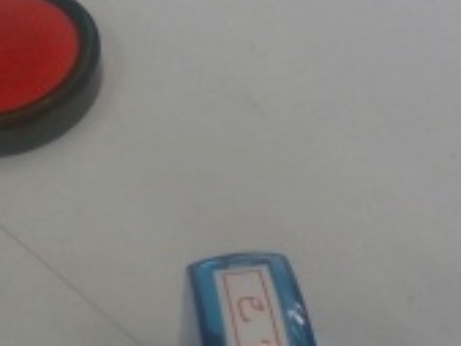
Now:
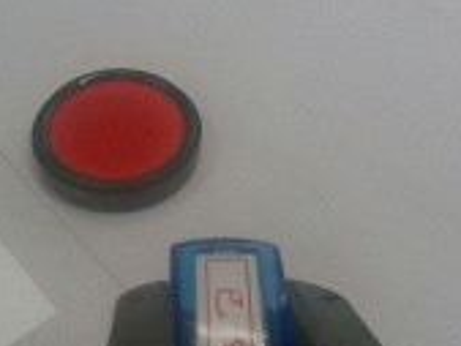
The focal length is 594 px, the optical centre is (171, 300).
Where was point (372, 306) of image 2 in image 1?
[330, 228]
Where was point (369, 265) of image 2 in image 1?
[321, 179]
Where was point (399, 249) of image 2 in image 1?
[354, 155]
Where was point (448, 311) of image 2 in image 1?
[421, 222]
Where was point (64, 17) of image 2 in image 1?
out of view
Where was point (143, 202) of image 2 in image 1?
[36, 138]
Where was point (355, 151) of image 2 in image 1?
[289, 46]
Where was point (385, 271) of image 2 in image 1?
[341, 183]
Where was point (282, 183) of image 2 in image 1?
[205, 95]
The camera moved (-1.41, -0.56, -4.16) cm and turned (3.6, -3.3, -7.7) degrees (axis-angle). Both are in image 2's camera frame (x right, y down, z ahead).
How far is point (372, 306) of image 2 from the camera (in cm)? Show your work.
Match in image 1: (330, 228)
Lens distortion: small
Corrected for the turn = (330, 228) rotated by (-3.6, 3.3, 7.7) degrees = (372, 289)
Disparity in y = 289 - 306 = -17 px
Pixels from centre = 289 - 300 = -11 px
Depth = (focal length * move down - pixels from centre * move ahead) / disparity = (594 * (-0.56) - (-11) * (-4.16)) / (-17) = (-332.64 - 45.76) / (-17) = -378.4 / (-17) = 22.3 cm
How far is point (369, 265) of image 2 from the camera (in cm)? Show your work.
Match in image 1: (321, 179)
Lens distortion: small
Corrected for the turn = (321, 179) rotated by (-3.6, 3.3, 7.7) degrees = (369, 239)
Disparity in y = 239 - 265 = -26 px
Pixels from centre = 239 - 300 = -61 px
Depth = (focal length * move down - pixels from centre * move ahead) / disparity = (594 * (-0.56) - (-61) * (-4.16)) / (-26) = (-332.64 - 253.76) / (-26) = -586.4 / (-26) = 22.6 cm
